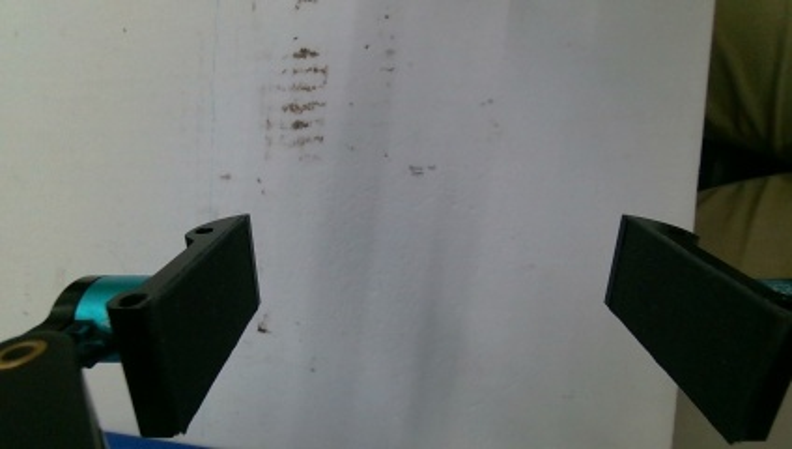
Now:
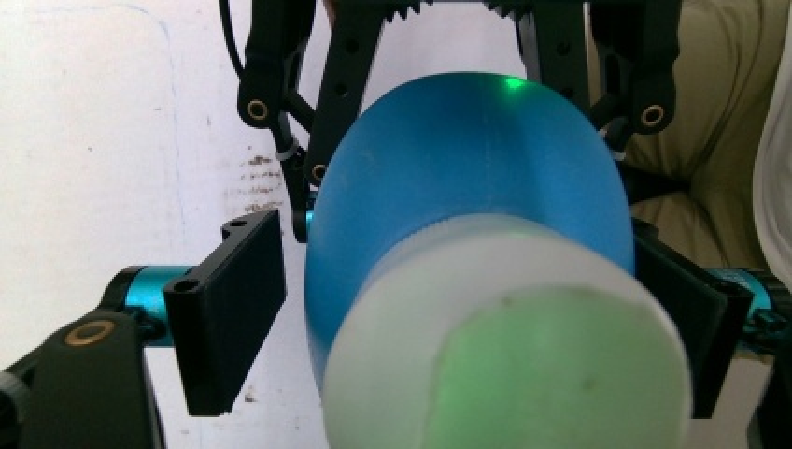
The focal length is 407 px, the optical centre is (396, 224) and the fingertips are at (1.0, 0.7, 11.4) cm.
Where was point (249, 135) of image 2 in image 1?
[297, 24]
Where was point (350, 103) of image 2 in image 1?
out of view
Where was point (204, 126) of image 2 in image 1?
[248, 11]
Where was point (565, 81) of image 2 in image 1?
out of view
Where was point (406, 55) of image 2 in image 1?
out of view
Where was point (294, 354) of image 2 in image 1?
[318, 283]
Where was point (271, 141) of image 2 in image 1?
[322, 32]
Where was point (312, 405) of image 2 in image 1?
[333, 346]
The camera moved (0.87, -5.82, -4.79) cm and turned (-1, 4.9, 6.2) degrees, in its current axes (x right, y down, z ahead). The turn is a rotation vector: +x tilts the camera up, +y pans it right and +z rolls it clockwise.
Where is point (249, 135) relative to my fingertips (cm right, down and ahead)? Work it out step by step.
In image 1: (297, 24)
Lens distortion: small
With the camera's turn undone = (297, 24) rotated by (1, -4.9, -6.2) degrees = (236, 24)
Disparity in y = 24 - 135 = -111 px
Pixels from centre = 24 - 224 = -200 px
Depth = (focal length * move down - pixels from centre * move ahead) / disparity = (407 * (-5.82) - (-200) * (-4.79)) / (-111) = (-2368.74 - 958) / (-111) = -3326.74 / (-111) = 30.0 cm
Right of the camera = (x - centre x) * depth / focal length = (249 - 396) * 30.0 / 407 = -10.8 cm
Down from the camera = (y - centre y) * depth / focal length = (135 - 224) * 30.0 / 407 = -6.6 cm
From the fingertips = (right, down, depth) - fingertips = (-10.8, -6.6, 30.0) - (1.0, 0.7, 11.4) = (-11.8, -7.3, 18.6) cm
Between the fingers? no
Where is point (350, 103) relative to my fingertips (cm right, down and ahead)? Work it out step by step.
In image 1: out of view, so can't triangulate
Depth by eye ≈ 12.4 cm
Right of the camera = (x - centre x) * depth / focal length = (350 - 396) * 12.4 / 407 = -1.4 cm
Down from the camera = (y - centre y) * depth / focal length = (103 - 224) * 12.4 / 407 = -3.7 cm
From the fingertips = (right, down, depth) - fingertips = (-1.4, -3.7, 12.4) - (1.0, 0.7, 11.4) = (-2.4, -4.4, 1.0) cm
Between the fingers? no
